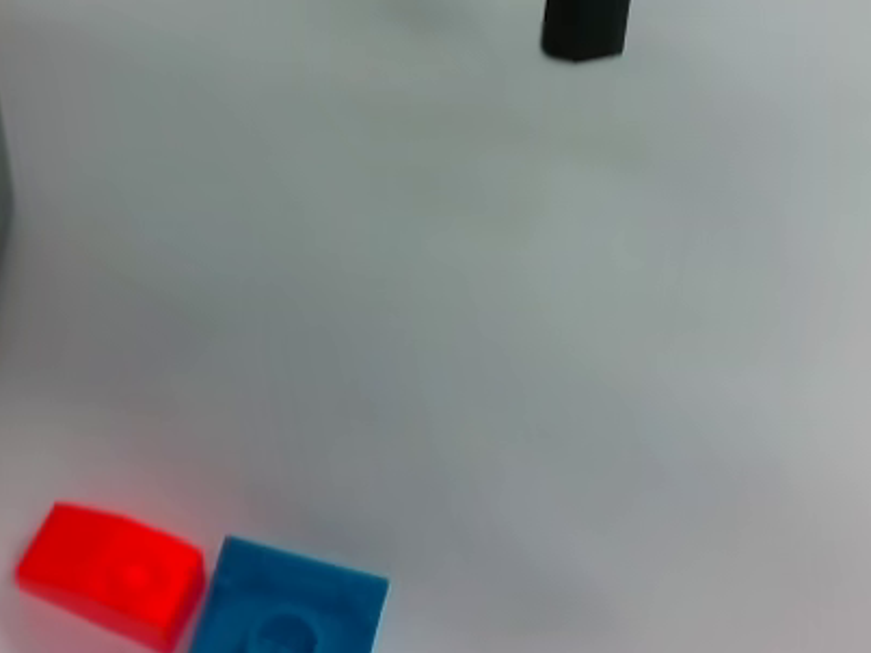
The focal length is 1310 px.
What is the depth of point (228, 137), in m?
0.309
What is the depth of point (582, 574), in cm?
25.8
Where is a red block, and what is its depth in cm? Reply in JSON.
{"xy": [113, 574], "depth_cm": 23.5}
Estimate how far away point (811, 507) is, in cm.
26.9
